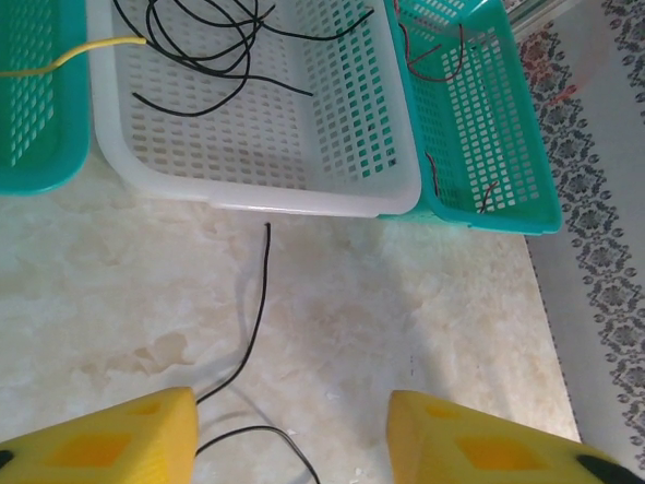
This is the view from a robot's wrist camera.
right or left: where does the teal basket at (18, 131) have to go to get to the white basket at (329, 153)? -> Right
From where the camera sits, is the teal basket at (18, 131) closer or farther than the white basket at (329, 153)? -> Closer
